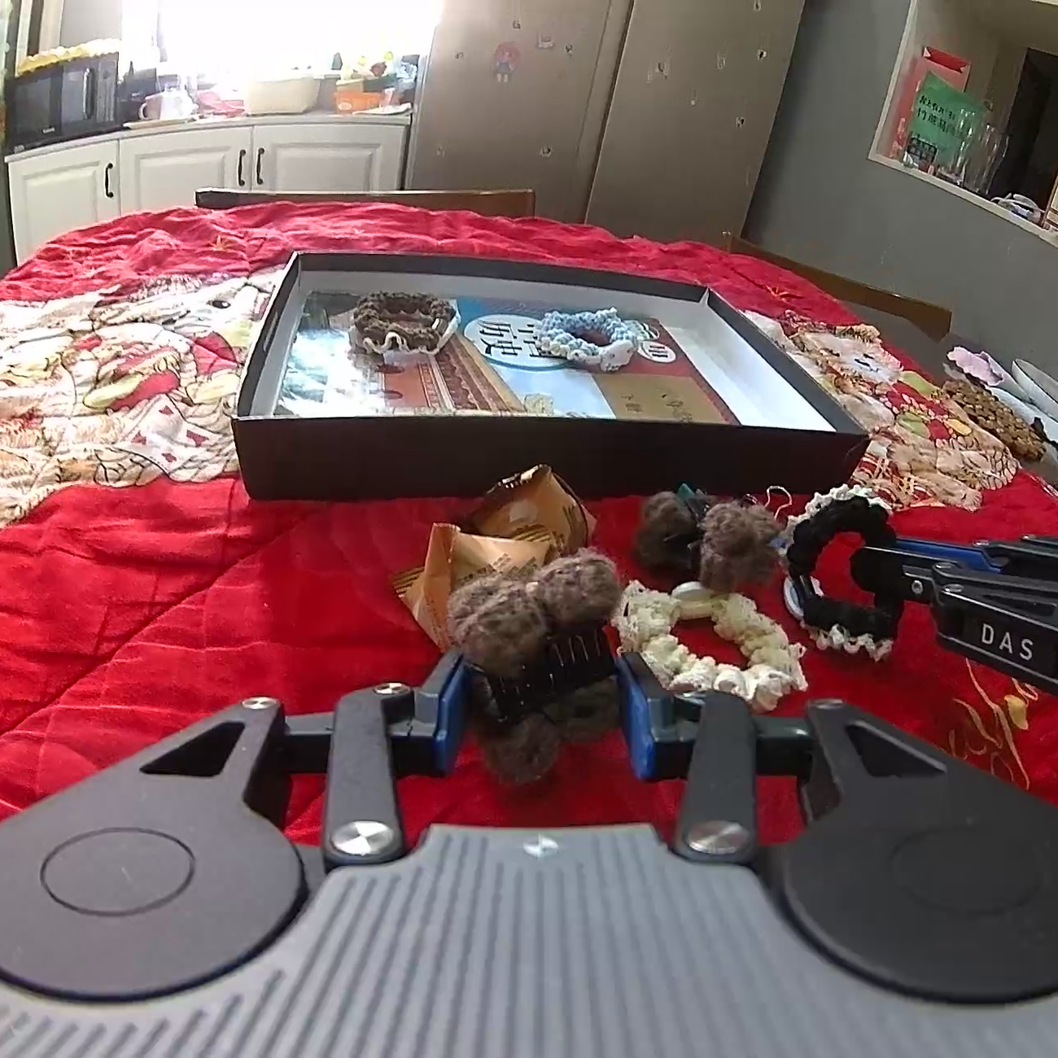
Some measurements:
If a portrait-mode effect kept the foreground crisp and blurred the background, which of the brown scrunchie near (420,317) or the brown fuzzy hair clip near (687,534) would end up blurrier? the brown scrunchie
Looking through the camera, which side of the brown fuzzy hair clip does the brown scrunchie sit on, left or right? left
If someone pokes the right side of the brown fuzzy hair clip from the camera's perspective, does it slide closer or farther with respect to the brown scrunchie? closer
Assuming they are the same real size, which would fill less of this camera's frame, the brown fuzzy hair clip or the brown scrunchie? the brown scrunchie
